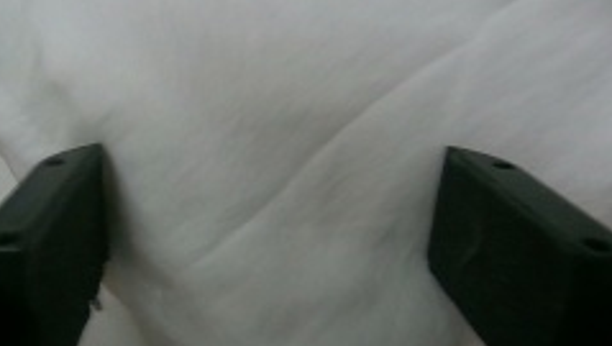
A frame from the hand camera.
### Is the creased cloth at column 339, row 47 less than 30 cm from the camera? Reply YES or NO.
YES

### what depth is point column 416, row 44 at
About 13.4 cm

### Is point column 265, row 249 further back in the scene than point column 567, row 52? Reply YES or NO.
NO

